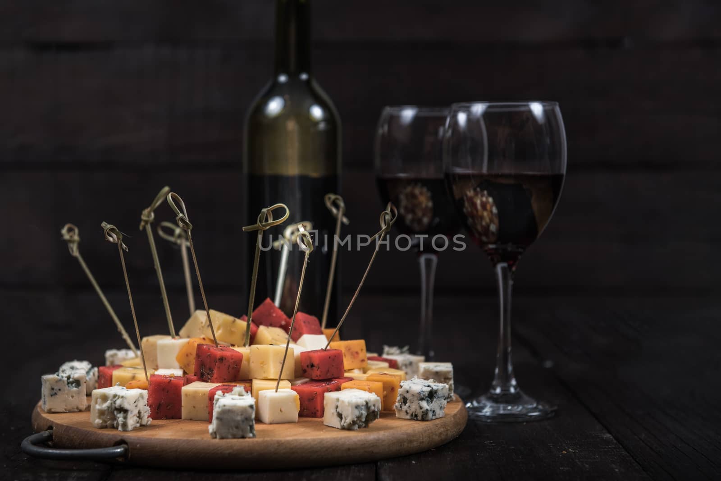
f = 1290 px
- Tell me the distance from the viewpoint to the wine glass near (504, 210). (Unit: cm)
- 89 centimeters.
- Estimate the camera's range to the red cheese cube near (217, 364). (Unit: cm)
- 81 centimeters.
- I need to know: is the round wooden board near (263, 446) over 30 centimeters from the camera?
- Yes.
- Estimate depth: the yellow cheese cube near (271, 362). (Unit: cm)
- 82 centimeters.
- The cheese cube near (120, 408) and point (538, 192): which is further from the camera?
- Point (538, 192).
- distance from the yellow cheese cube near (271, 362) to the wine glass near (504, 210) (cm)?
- 20 centimeters.
